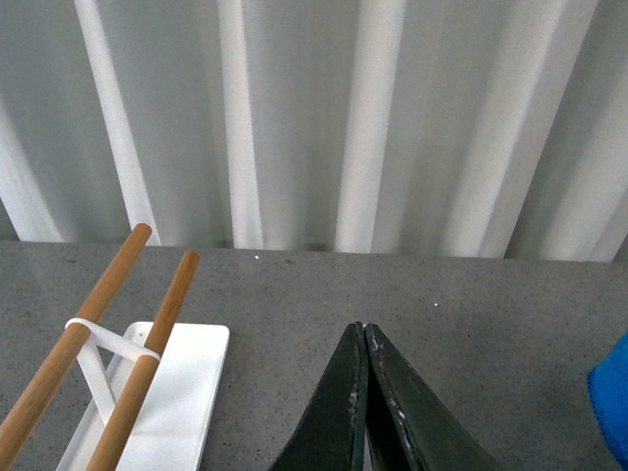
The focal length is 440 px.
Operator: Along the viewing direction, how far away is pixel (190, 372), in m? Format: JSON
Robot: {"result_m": 0.423}
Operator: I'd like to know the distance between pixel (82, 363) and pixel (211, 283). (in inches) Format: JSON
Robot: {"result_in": 9.7}
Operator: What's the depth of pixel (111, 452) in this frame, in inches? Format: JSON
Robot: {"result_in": 9.3}
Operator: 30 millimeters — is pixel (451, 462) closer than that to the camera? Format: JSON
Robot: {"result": false}
